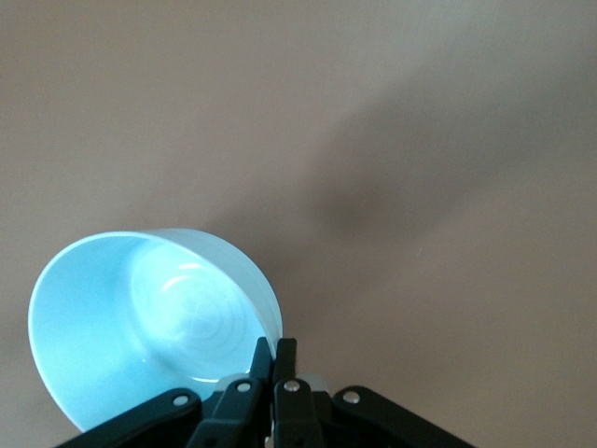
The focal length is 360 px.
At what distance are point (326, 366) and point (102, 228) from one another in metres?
0.285

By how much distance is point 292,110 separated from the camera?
12.68 inches

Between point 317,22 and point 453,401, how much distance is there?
0.400 meters

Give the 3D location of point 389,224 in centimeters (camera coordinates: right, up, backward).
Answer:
(8.3, 0.1, -34.0)

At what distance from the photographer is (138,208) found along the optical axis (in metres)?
0.373

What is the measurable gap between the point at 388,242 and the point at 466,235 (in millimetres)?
71

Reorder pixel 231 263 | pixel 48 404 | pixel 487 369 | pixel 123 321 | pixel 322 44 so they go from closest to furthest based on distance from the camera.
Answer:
1. pixel 231 263
2. pixel 123 321
3. pixel 322 44
4. pixel 487 369
5. pixel 48 404

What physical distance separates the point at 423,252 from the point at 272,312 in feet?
0.710

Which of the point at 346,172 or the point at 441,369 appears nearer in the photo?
the point at 346,172

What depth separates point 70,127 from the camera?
0.356m

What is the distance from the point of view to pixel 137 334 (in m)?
0.205

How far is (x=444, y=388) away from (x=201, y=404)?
0.350 metres

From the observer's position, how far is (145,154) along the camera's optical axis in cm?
35.5

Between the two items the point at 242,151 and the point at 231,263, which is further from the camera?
the point at 242,151

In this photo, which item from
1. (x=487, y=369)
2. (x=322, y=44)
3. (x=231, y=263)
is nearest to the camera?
(x=231, y=263)

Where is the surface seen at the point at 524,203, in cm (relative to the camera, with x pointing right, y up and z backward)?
(19.7, 1.9, -31.5)

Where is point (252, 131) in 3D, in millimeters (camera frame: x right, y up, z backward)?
(-45, 87, -333)

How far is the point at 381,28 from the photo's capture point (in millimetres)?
292

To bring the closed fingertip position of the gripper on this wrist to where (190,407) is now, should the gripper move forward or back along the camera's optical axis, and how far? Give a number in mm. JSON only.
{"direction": "back", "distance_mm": 58}

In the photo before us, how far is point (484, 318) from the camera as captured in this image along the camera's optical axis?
35.3 centimetres

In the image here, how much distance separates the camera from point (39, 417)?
0.458 m

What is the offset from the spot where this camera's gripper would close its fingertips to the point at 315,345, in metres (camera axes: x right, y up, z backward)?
(0.027, -0.071, -0.228)

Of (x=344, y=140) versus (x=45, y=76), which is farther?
(x=45, y=76)

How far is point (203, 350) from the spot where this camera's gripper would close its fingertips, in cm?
6.5

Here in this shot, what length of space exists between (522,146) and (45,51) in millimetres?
442

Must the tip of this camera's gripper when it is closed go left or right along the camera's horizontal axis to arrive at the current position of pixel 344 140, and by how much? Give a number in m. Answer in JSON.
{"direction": "right", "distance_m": 0.050}

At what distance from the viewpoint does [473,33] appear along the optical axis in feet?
0.929
